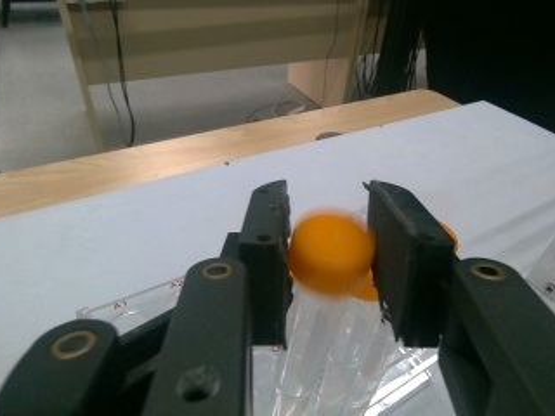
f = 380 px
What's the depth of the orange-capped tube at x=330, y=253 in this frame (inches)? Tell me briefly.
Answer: Somewhere near 3.7 inches.
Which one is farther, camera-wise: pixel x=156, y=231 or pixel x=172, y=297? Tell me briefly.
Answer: Pixel x=156, y=231 is the farther one.
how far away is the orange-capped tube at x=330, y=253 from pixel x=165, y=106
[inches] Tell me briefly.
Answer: 82.4 inches or so.
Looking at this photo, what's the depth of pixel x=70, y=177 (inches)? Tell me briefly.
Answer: That's 14.7 inches.
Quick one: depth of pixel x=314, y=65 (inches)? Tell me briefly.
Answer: 80.1 inches from the camera.
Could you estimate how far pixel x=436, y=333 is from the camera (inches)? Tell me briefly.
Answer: 3.1 inches from the camera.
